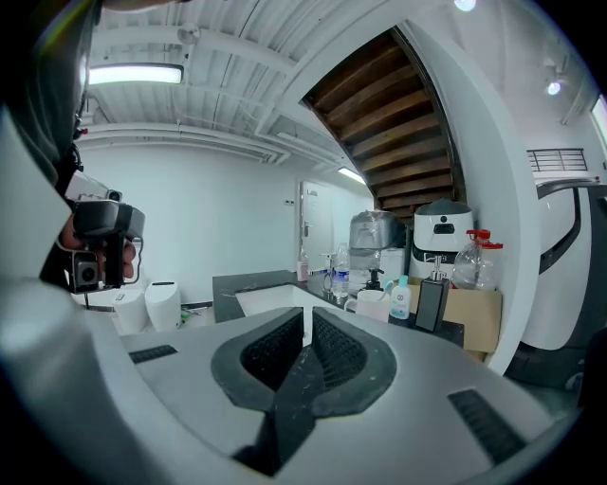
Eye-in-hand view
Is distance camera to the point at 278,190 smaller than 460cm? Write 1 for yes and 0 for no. 1
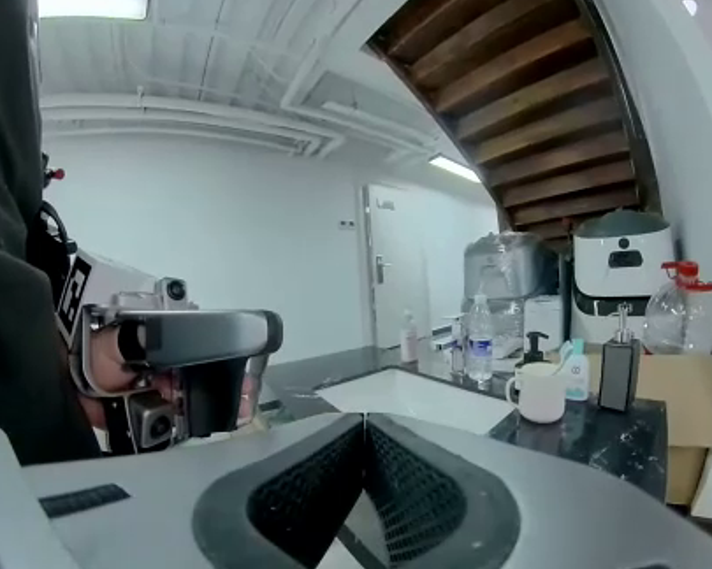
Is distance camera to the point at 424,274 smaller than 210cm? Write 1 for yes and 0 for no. 0
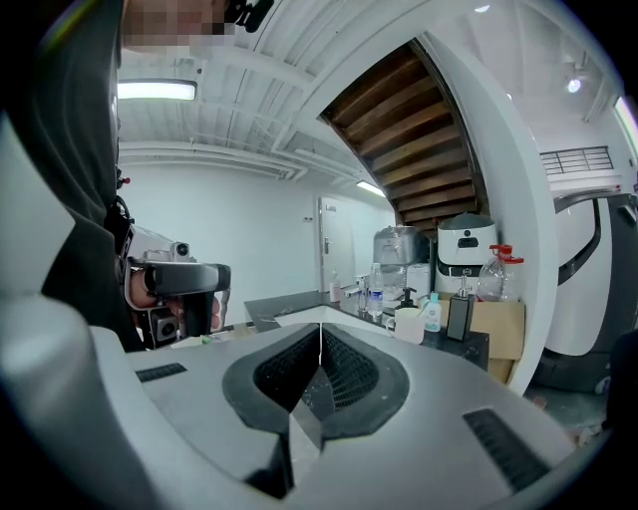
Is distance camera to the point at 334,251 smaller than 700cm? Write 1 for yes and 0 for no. 1
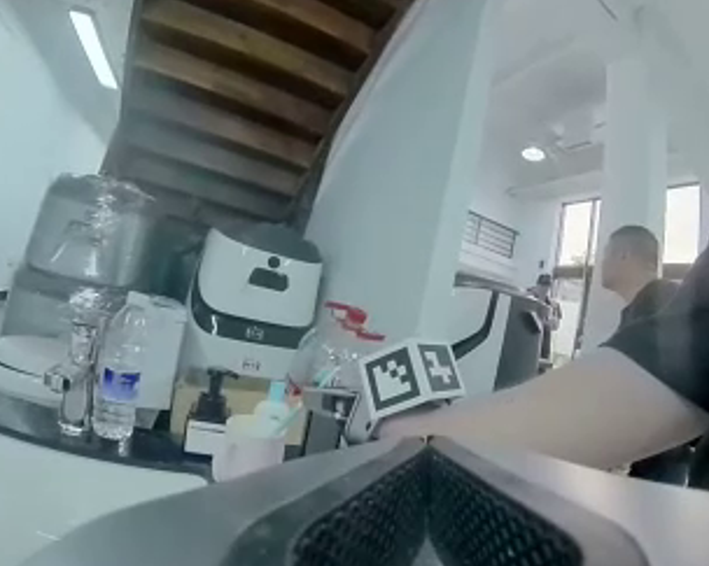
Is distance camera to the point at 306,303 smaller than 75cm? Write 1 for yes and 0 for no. 0
